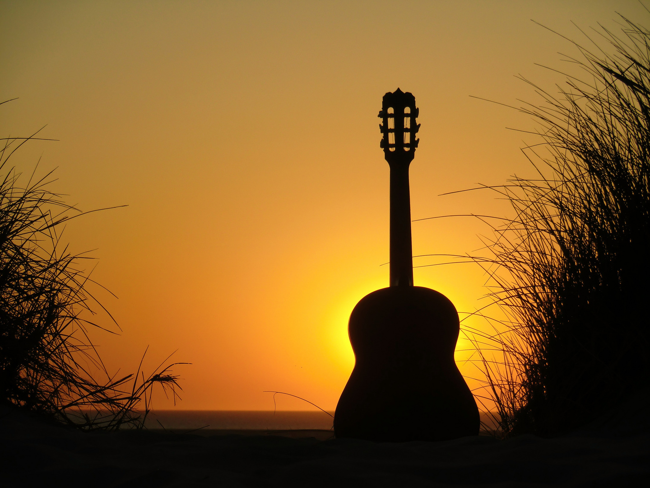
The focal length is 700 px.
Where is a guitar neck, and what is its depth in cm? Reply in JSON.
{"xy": [400, 227], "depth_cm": 200.6}
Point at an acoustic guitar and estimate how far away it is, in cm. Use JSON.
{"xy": [404, 328], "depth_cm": 181.6}
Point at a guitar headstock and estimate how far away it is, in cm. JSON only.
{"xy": [399, 127], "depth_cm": 211.7}
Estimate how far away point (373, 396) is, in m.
1.757
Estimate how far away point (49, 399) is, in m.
1.436
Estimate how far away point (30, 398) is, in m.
1.422
